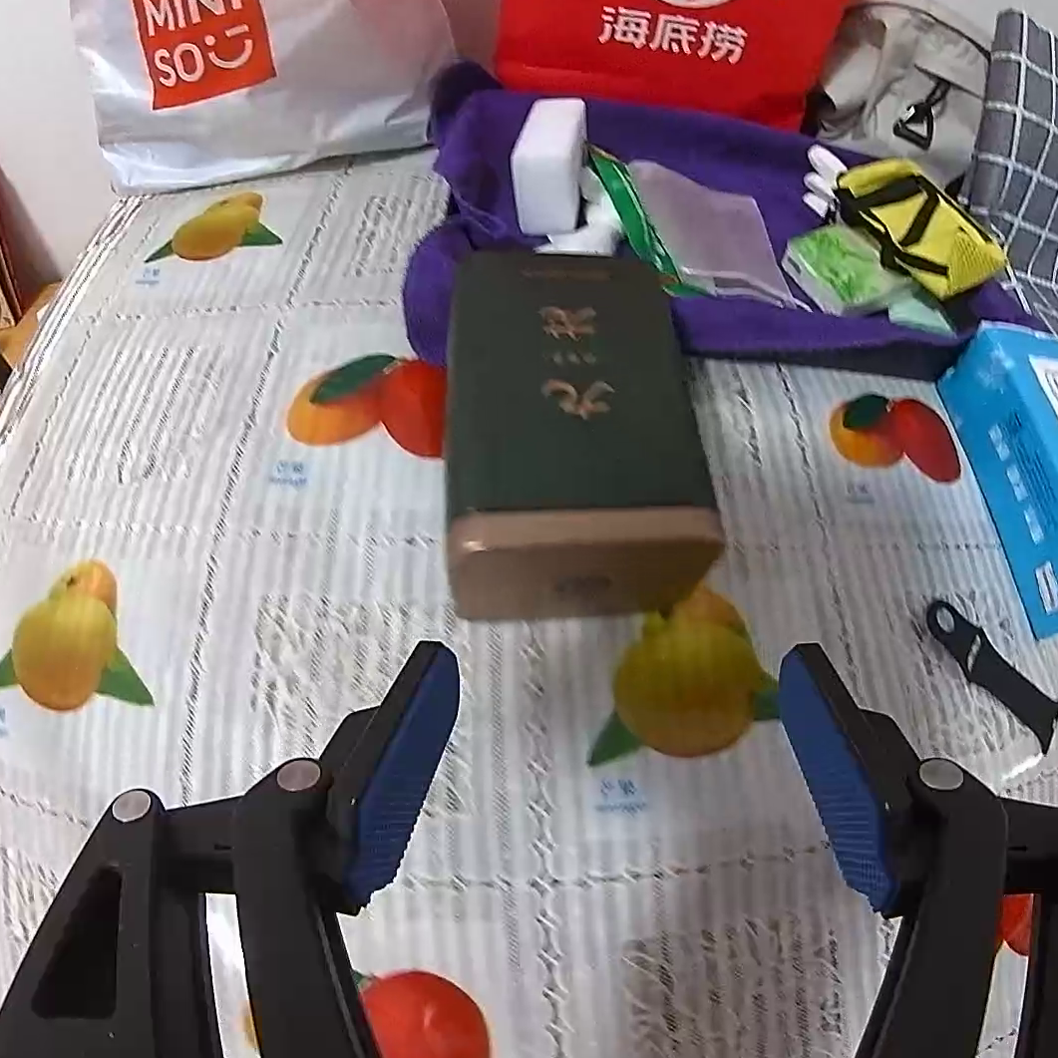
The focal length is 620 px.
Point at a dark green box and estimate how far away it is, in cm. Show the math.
Position in the image: (575, 423)
Endpoints: (444, 436), (698, 429)
Apparent size = √((698 - 444)² + (436 - 429)²) = 254 px
Physical size ≈ 7.6 cm
Distance from the camera = focal length × physical size / apparent size = 620 × 7.6 / 254 = 18.6 cm
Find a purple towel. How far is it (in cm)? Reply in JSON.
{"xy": [730, 312], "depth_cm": 25.8}
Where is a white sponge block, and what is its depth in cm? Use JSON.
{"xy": [547, 169], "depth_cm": 26.8}
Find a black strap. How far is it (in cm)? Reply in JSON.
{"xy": [994, 682], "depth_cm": 22.8}
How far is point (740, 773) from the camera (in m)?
0.195
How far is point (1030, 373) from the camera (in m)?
0.252
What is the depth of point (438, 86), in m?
0.315
